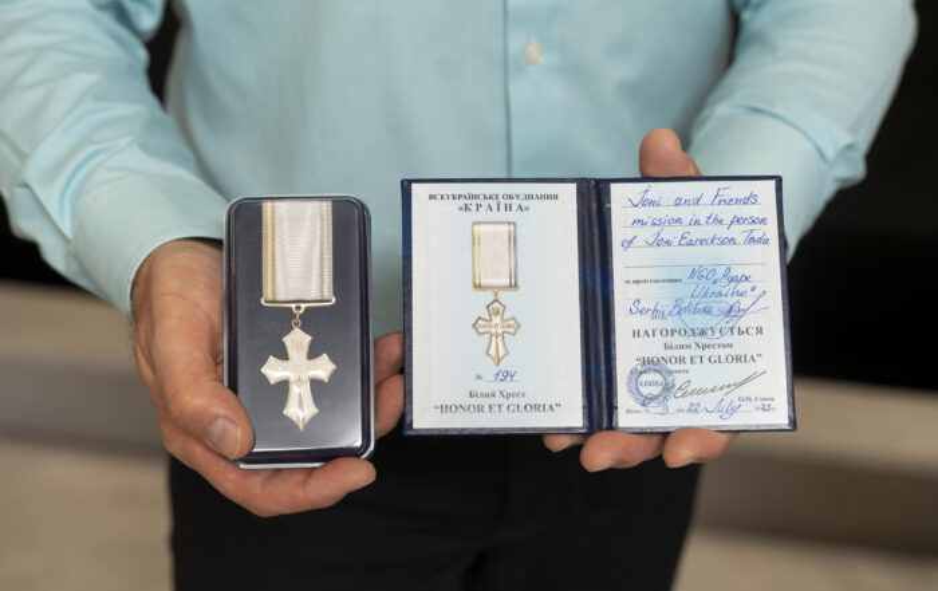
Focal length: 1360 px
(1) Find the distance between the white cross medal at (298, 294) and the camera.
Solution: 22.9 inches
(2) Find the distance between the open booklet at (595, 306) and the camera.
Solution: 23.0 inches
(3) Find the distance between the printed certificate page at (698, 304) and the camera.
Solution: 22.9 inches
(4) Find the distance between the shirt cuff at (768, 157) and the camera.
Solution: 24.6 inches
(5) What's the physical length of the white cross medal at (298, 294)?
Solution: 3.8 inches
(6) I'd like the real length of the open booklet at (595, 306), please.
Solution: 6.4 inches
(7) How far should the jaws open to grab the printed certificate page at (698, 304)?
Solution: 2.9 inches
